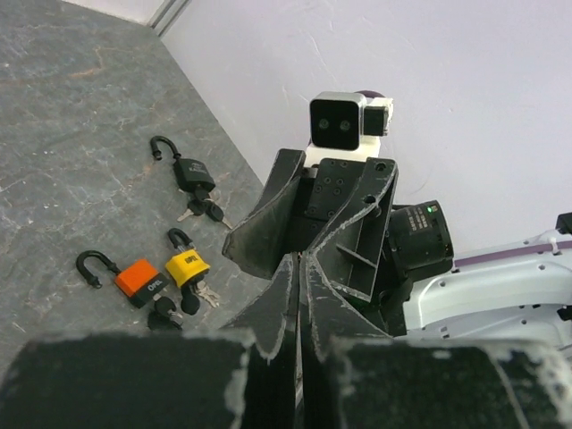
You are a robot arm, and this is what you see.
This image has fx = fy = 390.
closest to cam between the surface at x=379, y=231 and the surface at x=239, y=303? The surface at x=379, y=231
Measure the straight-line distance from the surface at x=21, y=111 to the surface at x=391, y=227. 0.441m
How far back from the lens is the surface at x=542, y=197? 0.651m
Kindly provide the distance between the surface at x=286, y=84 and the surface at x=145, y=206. 0.409m
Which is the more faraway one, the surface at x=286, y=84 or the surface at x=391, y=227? The surface at x=286, y=84
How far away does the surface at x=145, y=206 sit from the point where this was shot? 0.523m
